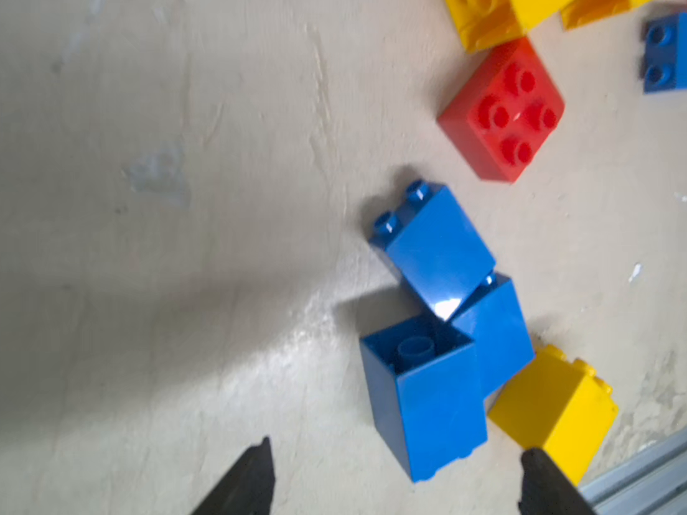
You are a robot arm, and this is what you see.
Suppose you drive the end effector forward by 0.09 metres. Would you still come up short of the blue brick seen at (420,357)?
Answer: No.
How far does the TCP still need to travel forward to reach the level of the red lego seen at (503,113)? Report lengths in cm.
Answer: 8.5 centimetres.
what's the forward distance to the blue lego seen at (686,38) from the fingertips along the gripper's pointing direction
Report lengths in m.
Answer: 0.147 metres.
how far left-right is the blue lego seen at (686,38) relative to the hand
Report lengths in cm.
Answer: Right 13.7 centimetres.
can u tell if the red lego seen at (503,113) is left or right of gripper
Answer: Right.
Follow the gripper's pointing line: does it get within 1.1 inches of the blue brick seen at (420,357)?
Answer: Yes.
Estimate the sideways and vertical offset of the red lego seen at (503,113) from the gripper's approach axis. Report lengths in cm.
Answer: Right 3.9 centimetres, up 5.8 centimetres.
